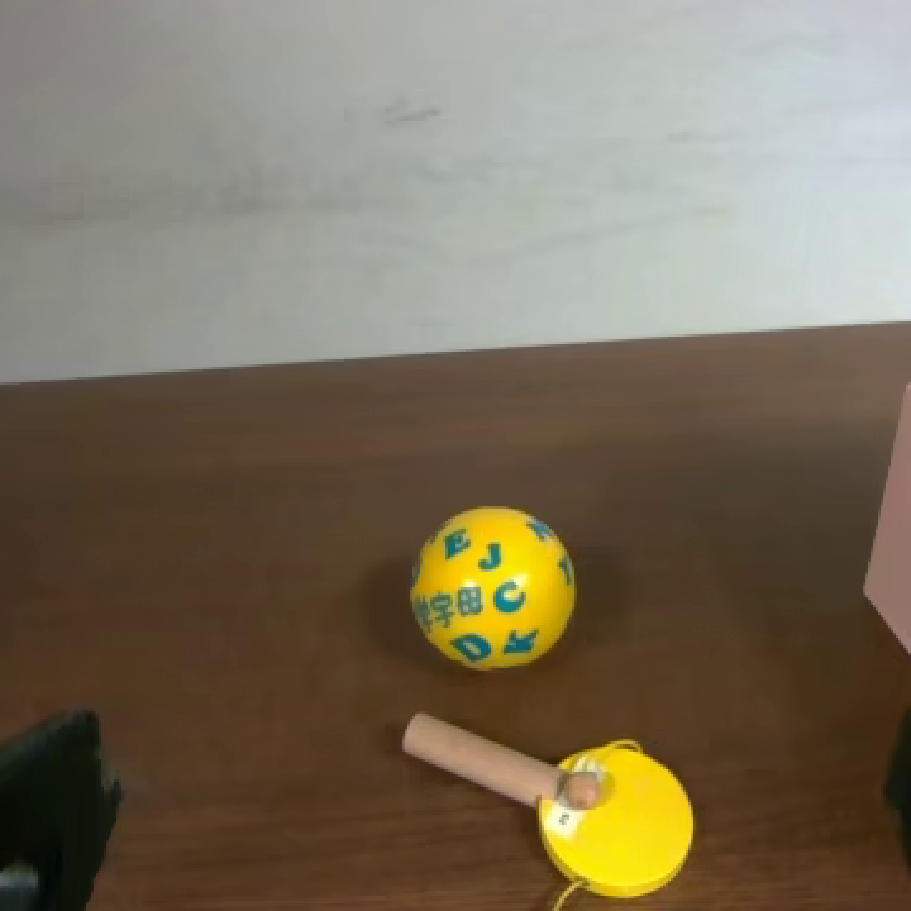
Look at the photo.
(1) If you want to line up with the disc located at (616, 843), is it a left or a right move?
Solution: right
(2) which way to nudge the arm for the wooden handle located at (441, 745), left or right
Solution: left
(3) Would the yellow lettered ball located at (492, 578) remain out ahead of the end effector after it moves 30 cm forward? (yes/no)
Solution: no
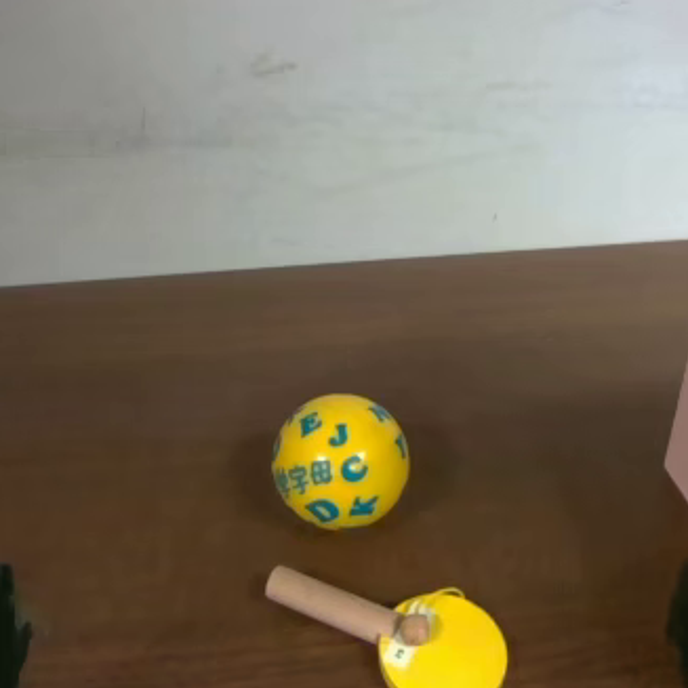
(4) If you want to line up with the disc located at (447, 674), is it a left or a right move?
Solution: right
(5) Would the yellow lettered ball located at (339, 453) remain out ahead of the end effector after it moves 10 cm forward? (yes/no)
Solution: yes
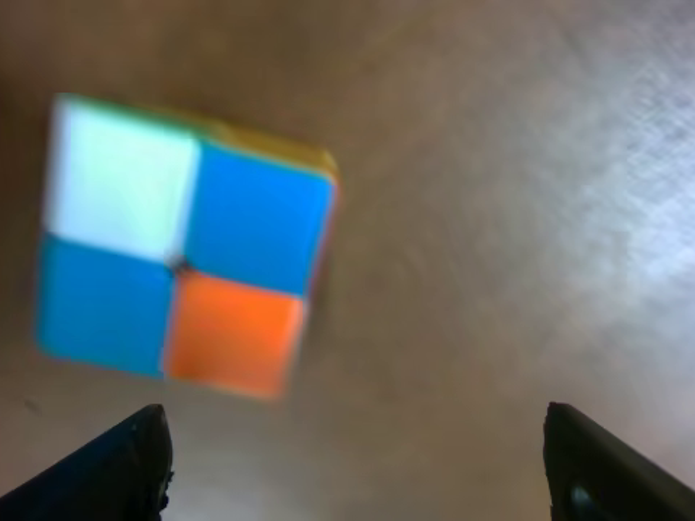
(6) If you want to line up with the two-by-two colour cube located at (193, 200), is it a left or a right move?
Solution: left
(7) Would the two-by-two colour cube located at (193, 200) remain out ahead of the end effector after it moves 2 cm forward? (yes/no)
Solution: no
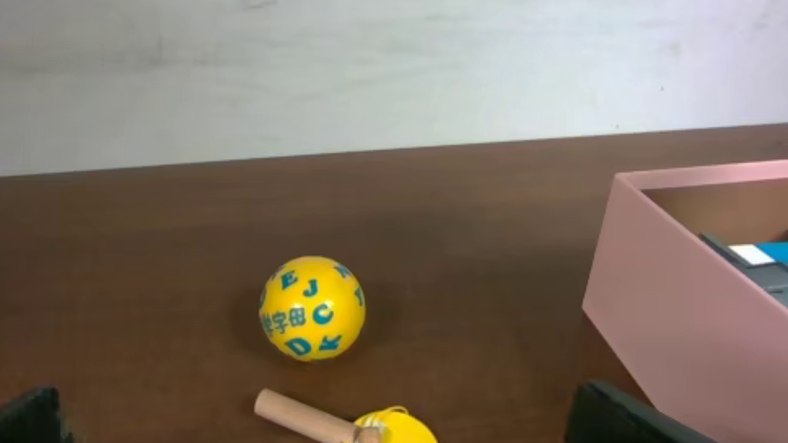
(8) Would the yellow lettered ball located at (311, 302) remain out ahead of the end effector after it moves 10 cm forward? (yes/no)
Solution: yes
